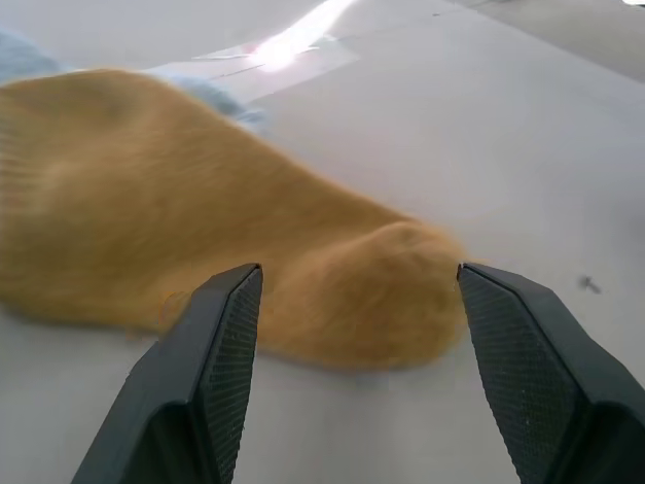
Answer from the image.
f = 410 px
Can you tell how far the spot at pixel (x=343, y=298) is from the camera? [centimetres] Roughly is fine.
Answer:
Maybe 12 centimetres.
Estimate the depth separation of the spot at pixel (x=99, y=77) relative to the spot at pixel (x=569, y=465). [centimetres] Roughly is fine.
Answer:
9 centimetres behind.
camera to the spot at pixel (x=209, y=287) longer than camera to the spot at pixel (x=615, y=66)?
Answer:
No.
